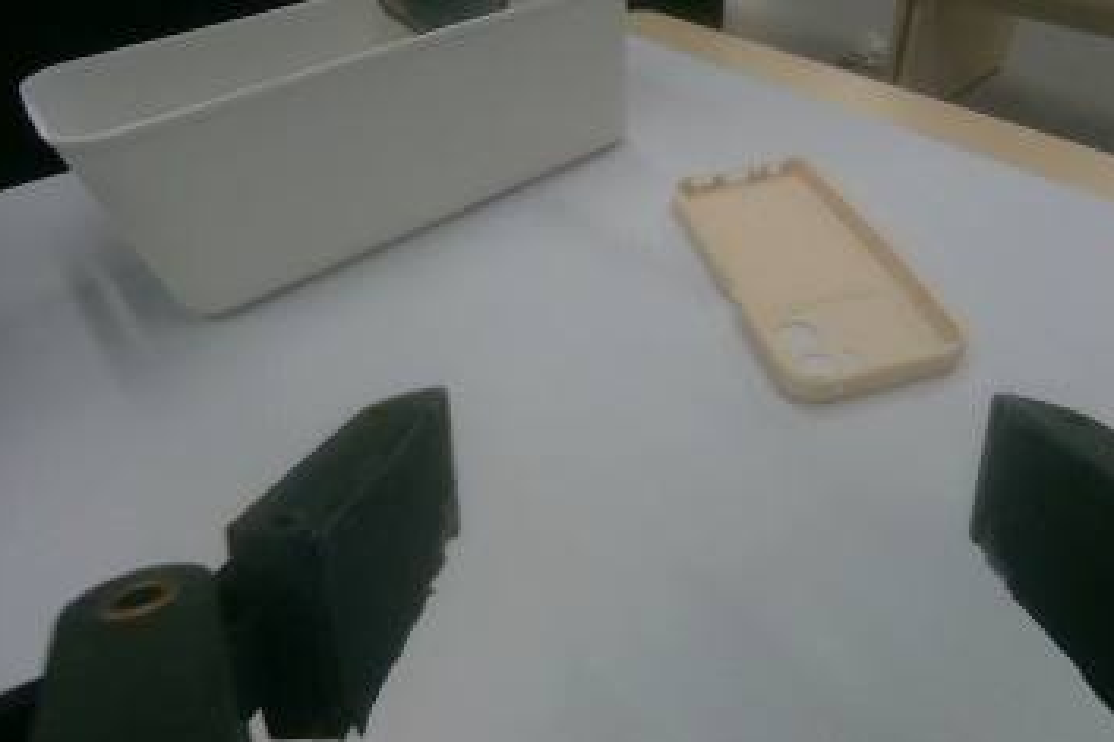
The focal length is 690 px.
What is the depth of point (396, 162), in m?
0.33
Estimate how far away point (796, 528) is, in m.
0.23
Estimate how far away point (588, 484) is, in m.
0.25
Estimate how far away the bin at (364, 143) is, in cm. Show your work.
True span ≈ 25.7 cm
Opposite edges: (98, 198), (622, 67)
Span in the image = √((622 − 98)² + (198 − 67)²) = 540 px
Distance = focal length × true span ÷ span in the image = 690 × 25.7 ÷ 540 = 32.8 cm
